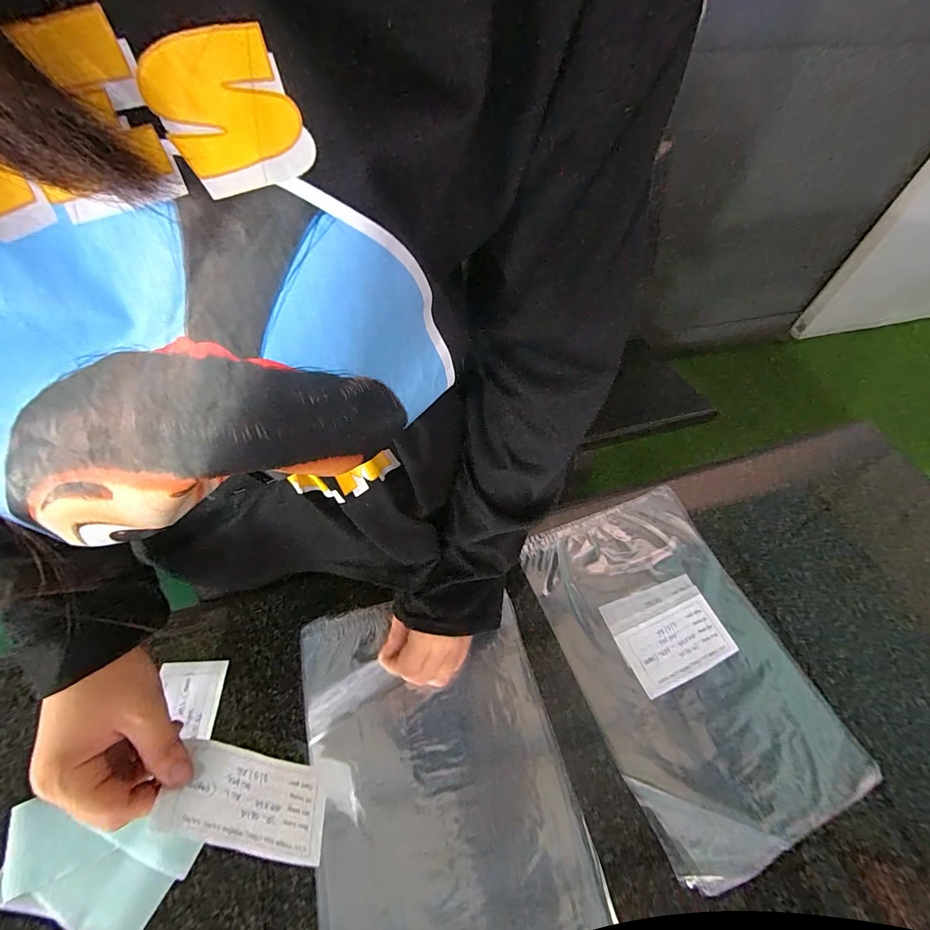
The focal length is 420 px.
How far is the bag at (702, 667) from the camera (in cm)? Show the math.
Opposite edges: (547, 530), (787, 852)
Actual size ~ 37.9 cm
Size in pixels = sqrt((787 - 547)**2 + (852 - 530)**2) = 402 px
Distance = focal length * actual size / size in pixels = 420 * 37.9 / 402 = 39.6 cm
